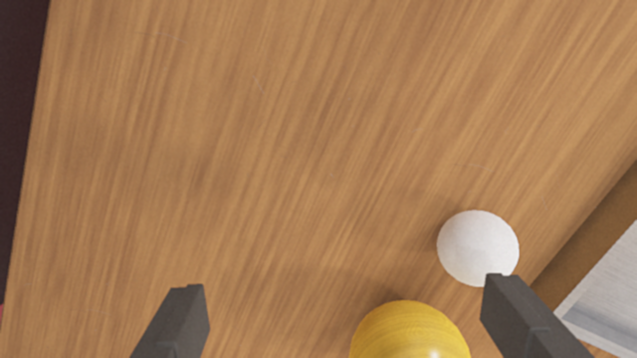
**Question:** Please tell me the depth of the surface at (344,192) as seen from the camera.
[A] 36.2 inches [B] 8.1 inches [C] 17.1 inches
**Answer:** B

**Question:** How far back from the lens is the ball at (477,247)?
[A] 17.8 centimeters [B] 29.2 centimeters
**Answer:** A

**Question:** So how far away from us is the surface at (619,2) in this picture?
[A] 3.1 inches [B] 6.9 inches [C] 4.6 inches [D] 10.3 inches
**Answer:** B

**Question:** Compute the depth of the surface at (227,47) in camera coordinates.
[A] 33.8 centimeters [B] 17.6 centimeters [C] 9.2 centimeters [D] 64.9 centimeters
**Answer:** B

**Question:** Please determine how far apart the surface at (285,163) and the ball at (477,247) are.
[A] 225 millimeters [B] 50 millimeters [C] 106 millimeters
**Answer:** C

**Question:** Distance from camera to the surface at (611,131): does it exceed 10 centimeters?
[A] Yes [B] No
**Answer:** A

